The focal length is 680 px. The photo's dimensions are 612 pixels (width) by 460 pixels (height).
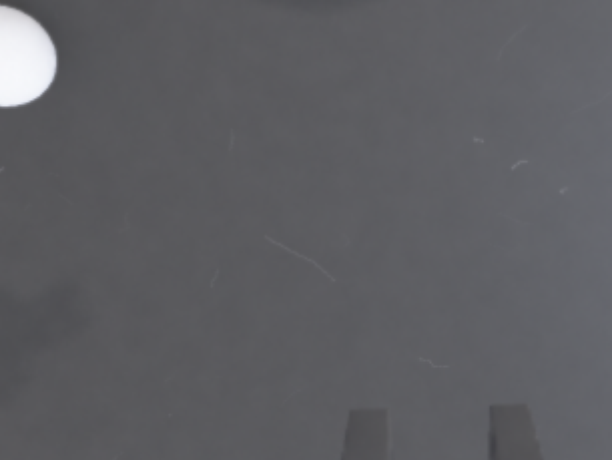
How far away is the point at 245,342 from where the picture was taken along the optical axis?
10.81 inches

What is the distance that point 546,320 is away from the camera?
0.248m

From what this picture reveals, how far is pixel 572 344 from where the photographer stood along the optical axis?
253mm

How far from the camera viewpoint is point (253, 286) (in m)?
0.258

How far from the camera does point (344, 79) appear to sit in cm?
20.8
